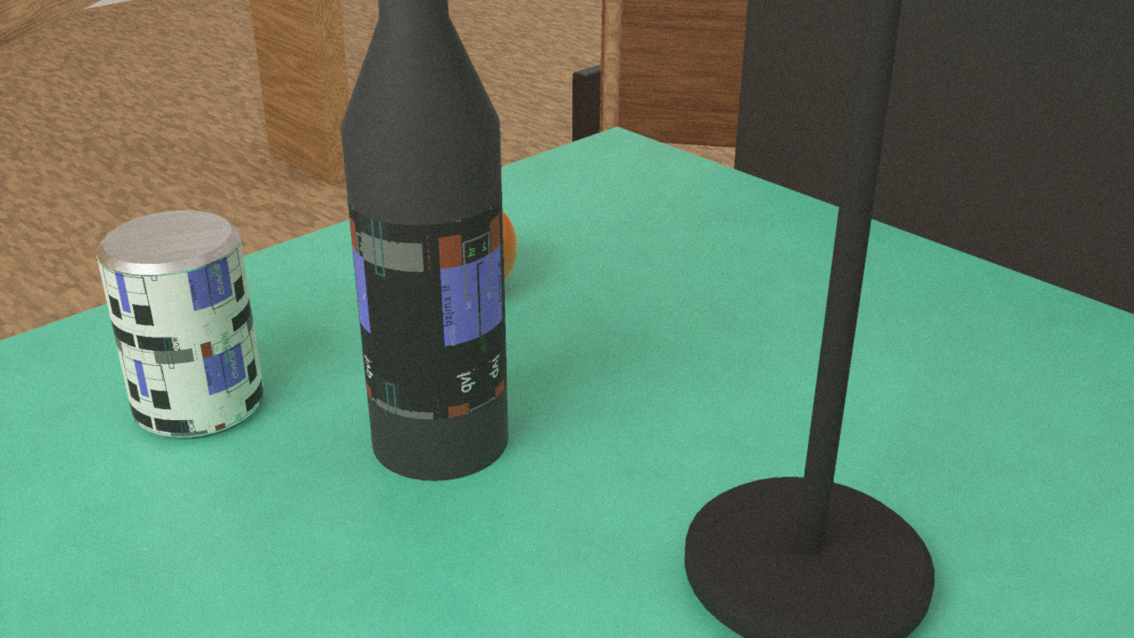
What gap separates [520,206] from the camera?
3.012 feet

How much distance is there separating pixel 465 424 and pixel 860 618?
0.22m

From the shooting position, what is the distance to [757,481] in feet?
1.92

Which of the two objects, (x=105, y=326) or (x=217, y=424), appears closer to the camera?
(x=217, y=424)

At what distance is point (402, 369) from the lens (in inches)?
22.89

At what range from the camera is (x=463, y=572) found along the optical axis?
55.3cm

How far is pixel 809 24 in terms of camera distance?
1116 millimetres

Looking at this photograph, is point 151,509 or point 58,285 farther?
point 58,285

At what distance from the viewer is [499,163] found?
0.56 m

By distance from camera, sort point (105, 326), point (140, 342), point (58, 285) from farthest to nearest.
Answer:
point (58, 285) > point (105, 326) > point (140, 342)

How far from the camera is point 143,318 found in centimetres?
60.3

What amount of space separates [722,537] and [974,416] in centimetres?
20.7

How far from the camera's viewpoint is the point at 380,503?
59.8cm

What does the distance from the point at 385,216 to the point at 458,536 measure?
0.16 metres

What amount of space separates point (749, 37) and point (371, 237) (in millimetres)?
726

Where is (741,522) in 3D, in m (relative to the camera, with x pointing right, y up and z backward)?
(0.085, -0.098, -0.558)

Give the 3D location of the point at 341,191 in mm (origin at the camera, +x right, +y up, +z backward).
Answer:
(-629, 355, -3221)
